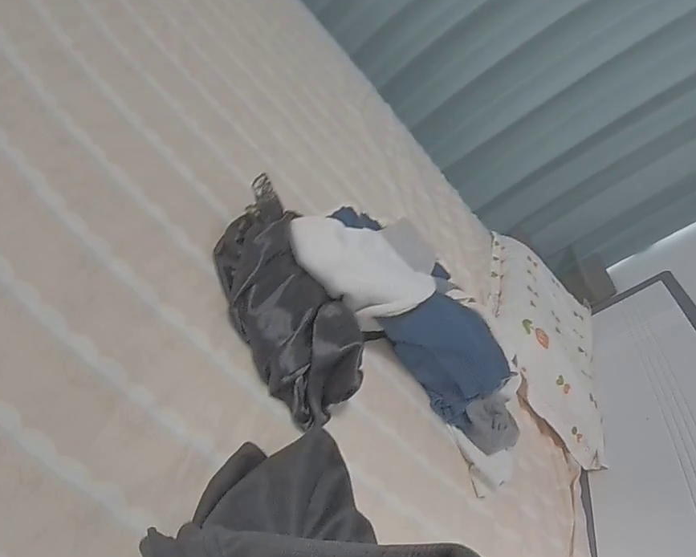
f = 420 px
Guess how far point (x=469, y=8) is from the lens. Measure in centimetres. Estimated at 135.2 centimetres.
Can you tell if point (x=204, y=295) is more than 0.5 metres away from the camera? No.
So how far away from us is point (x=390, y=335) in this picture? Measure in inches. Its depth is about 20.6 inches.
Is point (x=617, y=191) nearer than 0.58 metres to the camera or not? No.
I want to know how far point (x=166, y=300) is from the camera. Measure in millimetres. That's 368 millimetres.
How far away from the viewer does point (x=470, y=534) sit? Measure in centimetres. About 44.0 centimetres.
